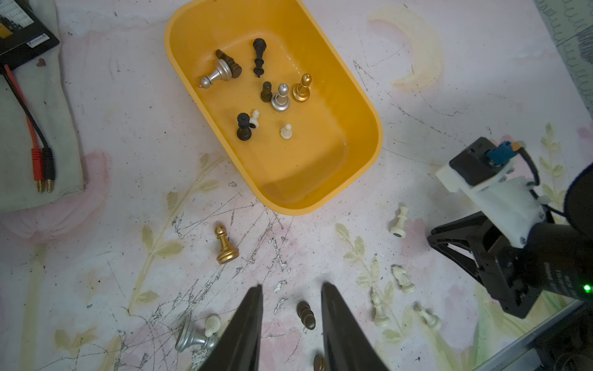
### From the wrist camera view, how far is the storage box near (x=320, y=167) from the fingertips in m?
0.202 m

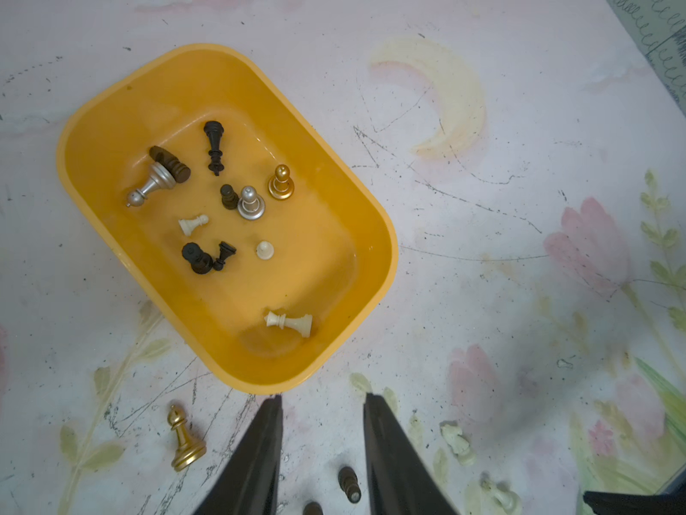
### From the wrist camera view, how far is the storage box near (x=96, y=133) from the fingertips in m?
0.253 m

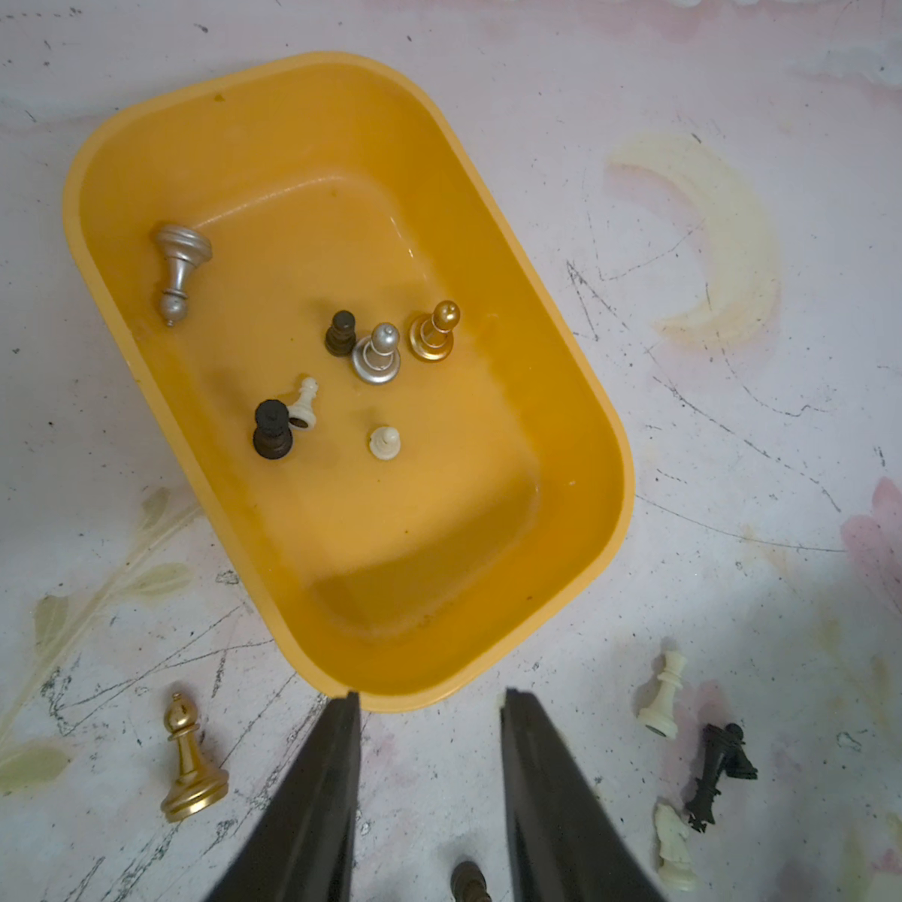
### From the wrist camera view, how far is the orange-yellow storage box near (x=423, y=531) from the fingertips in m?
0.162 m

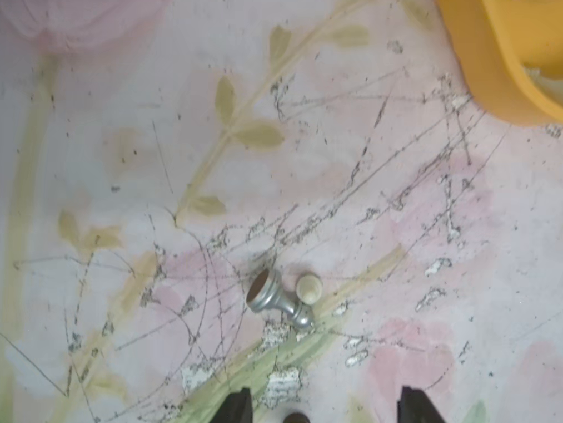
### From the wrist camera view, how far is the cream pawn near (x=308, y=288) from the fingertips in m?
0.129 m

